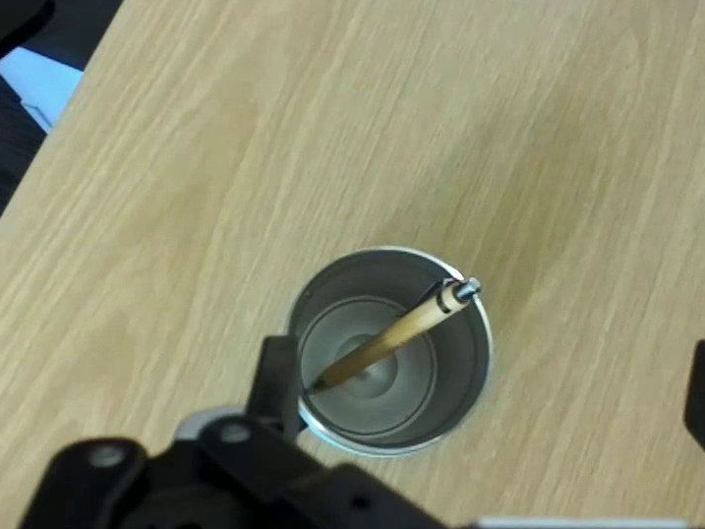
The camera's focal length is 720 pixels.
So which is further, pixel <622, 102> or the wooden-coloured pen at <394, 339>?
pixel <622, 102>
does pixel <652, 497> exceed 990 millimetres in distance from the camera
no
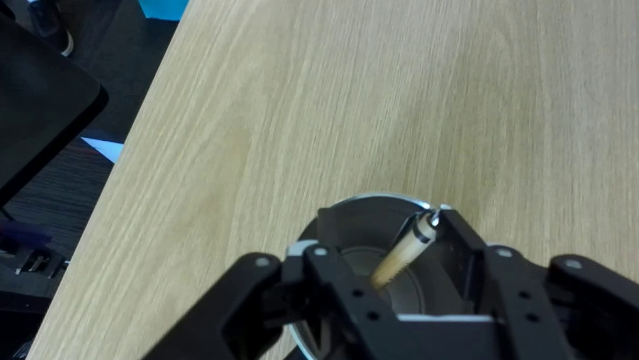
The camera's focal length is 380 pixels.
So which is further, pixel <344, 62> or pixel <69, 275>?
pixel <344, 62>
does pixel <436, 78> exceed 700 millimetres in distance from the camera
no
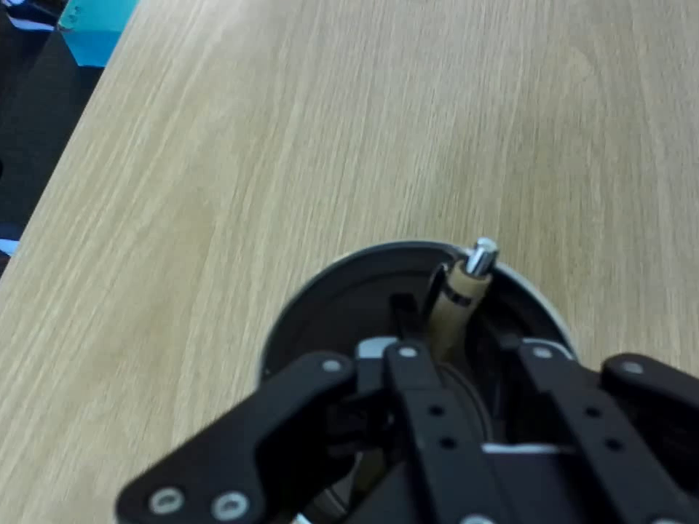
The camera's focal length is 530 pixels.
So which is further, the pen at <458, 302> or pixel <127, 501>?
the pen at <458, 302>
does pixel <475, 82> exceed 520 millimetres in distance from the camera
no
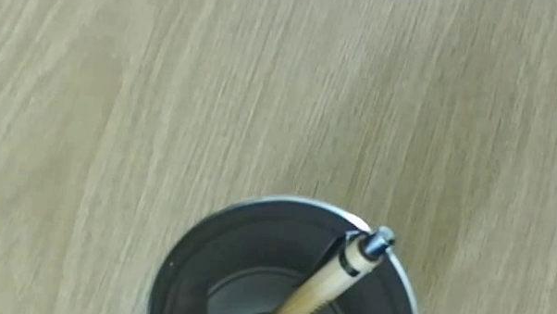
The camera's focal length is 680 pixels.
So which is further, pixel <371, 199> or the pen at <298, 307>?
pixel <371, 199>
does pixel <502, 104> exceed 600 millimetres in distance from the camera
no
